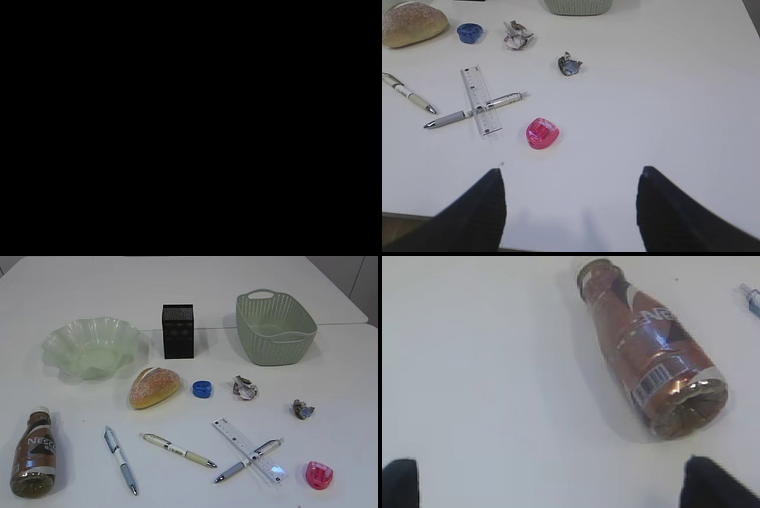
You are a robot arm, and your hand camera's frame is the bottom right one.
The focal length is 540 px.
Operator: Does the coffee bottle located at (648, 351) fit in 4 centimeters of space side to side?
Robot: no
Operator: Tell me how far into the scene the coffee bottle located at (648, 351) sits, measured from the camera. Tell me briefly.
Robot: Around 33.9 centimeters.
